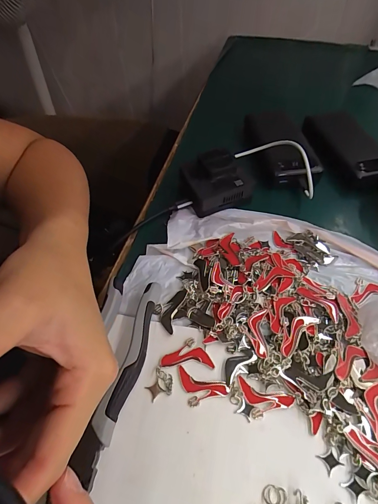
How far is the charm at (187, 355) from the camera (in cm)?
26.7
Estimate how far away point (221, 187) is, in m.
0.351
